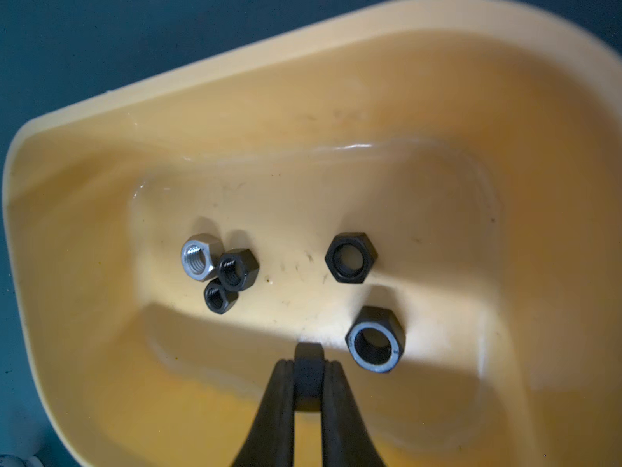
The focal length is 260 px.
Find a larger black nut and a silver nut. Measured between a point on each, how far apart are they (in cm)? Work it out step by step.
Larger black nut: at (376, 336), depth ≈ 12.3 cm
Silver nut: at (202, 250), depth ≈ 15.3 cm
Offset across the image ≈ 9.9 cm
Depth offset = 15.3 − 12.3 = 3.0 cm
Distance = √(offset across the image² + depth offset²) = √(9.9² + 3.0²) = 10.3 cm
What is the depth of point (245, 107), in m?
0.096
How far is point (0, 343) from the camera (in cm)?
33.3
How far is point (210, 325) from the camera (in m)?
0.172
